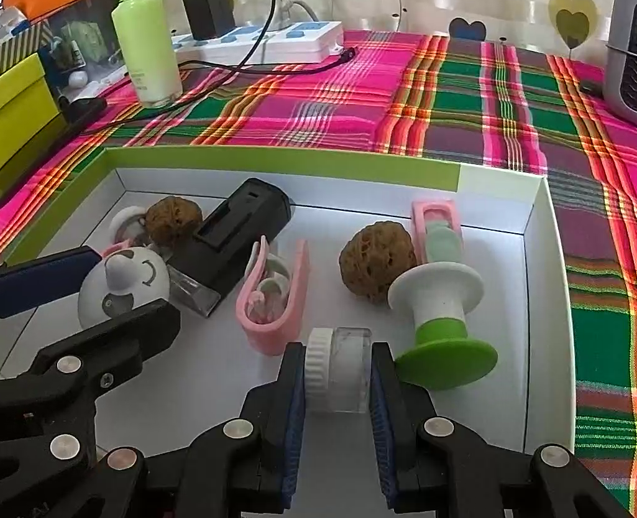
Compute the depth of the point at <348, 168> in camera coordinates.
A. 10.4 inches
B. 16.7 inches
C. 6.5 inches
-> C
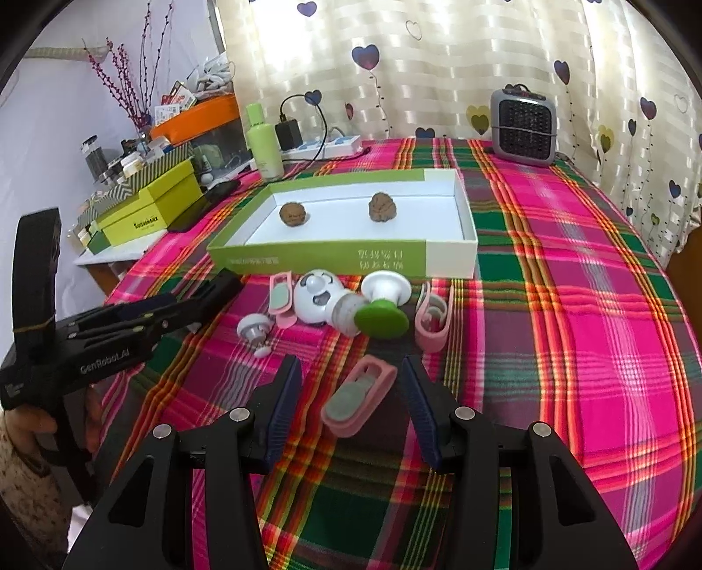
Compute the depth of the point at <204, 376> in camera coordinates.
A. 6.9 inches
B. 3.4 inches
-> A
